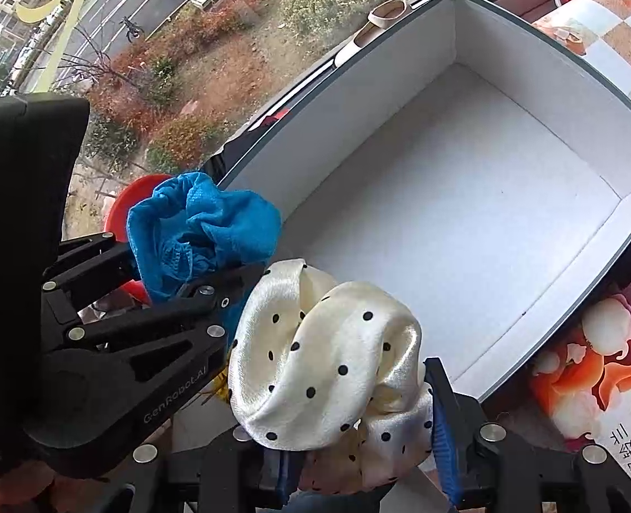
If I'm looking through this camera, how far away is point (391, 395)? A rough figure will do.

8 centimeters

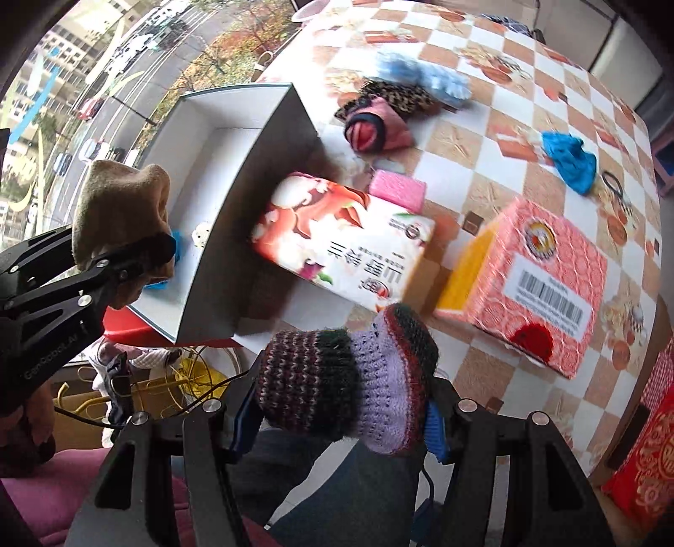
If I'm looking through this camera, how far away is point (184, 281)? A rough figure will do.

32 centimeters

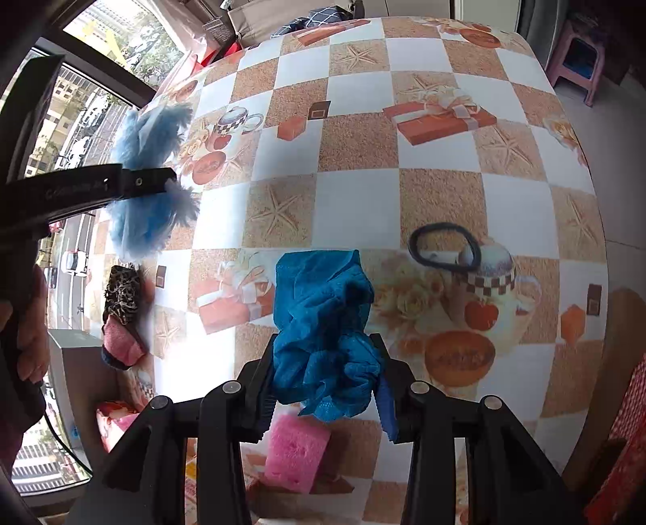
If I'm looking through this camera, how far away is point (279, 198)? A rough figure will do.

20 centimeters

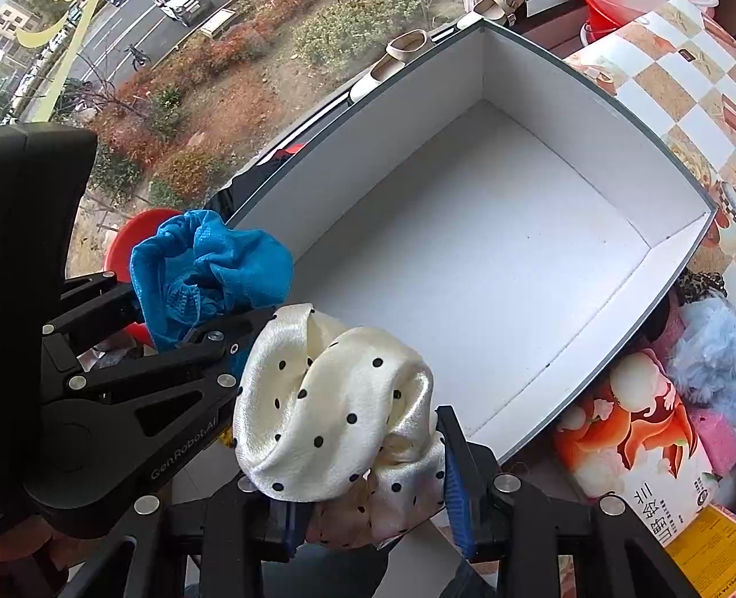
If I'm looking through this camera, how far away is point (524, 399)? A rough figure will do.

21 centimeters

